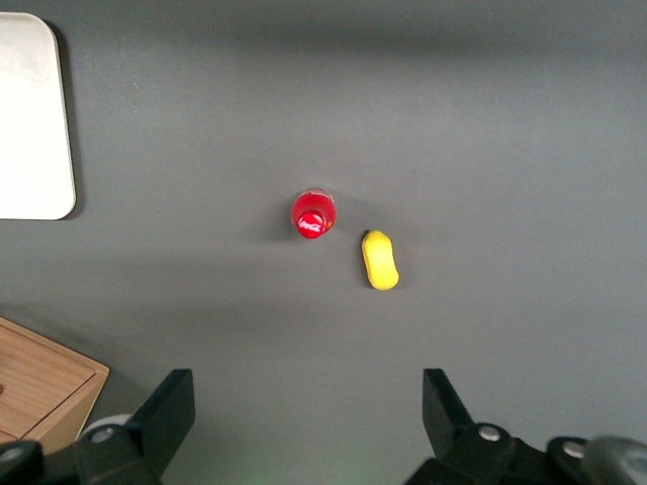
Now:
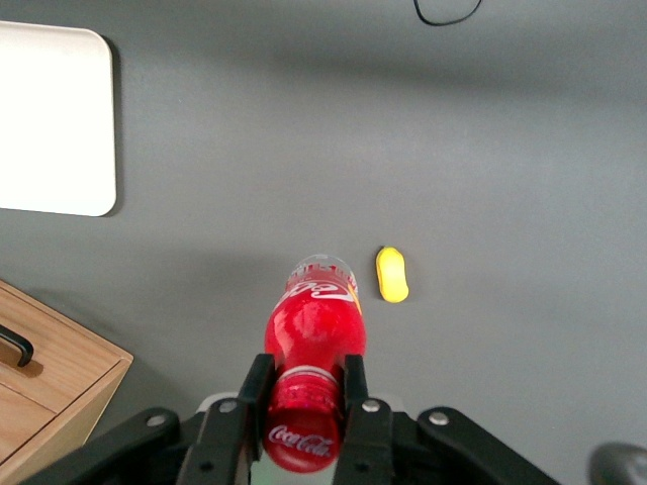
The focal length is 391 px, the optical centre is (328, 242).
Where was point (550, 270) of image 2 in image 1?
[548, 244]
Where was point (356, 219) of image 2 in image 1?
[337, 204]
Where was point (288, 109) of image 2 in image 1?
[255, 89]
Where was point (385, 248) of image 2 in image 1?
[371, 232]
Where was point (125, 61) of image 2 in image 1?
[74, 46]
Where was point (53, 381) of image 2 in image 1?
[15, 402]
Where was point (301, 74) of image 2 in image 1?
[266, 49]
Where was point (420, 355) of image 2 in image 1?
[416, 344]
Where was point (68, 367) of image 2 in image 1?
[33, 385]
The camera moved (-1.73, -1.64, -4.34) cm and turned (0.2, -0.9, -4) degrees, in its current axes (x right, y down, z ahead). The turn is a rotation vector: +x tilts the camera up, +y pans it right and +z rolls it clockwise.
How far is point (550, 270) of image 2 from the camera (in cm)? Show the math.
In image 1: (548, 244)
Lens distortion: small
Without the rotation = (548, 244) rotated by (-0.2, 0.9, 4) degrees = (555, 261)
Disparity in y = 261 − 270 = -9 px, too small to triangulate
Depth ≈ 61.8 cm
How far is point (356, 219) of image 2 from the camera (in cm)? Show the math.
In image 1: (337, 204)
Lens distortion: small
Without the rotation = (337, 204) rotated by (-0.2, 0.9, 4) degrees = (346, 206)
Disparity in y = 206 − 219 = -13 px
Pixels from centre = 206 − 242 = -36 px
Depth = (focal length × move down − pixels from centre × move ahead) ÷ disparity = (391 × (-1.64) − (-36) × (-4.34)) ÷ (-13) = (-641.24 − 156.24) ÷ (-13) = -797.48 ÷ (-13) = 61.3 cm
